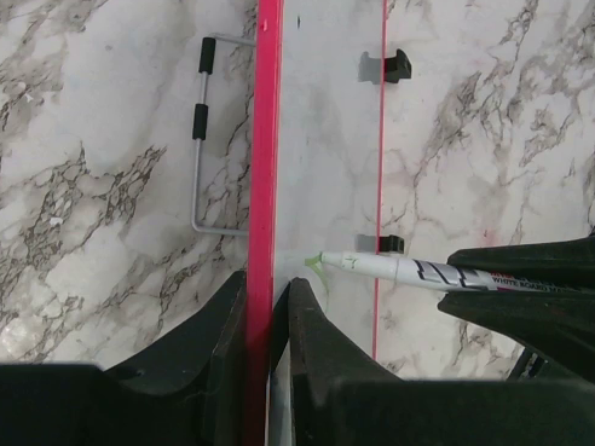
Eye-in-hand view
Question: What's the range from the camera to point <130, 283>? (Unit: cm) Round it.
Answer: It's roughly 34 cm from the lens.

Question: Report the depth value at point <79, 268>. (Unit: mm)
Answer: Depth: 325 mm.

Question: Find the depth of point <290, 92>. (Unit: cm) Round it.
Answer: Maybe 14 cm.

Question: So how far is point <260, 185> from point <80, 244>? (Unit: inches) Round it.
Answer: Best guess: 10 in.

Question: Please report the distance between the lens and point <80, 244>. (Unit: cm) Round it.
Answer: It's 33 cm away.

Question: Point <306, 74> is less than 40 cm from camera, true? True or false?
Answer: true

